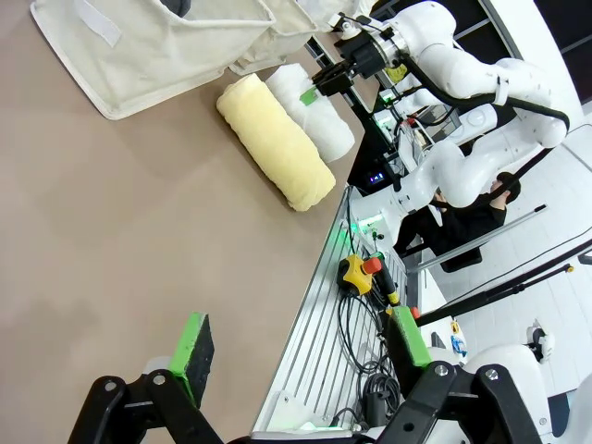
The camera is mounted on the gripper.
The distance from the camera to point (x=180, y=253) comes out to 31.9 cm.
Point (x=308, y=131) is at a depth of 61.0 cm.
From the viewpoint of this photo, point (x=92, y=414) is 7.7 cm away.
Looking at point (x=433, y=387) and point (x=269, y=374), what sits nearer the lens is point (x=433, y=387).
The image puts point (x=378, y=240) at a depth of 104.1 cm.
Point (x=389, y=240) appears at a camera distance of 105.0 cm.
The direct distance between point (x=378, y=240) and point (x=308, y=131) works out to 53.9 cm.
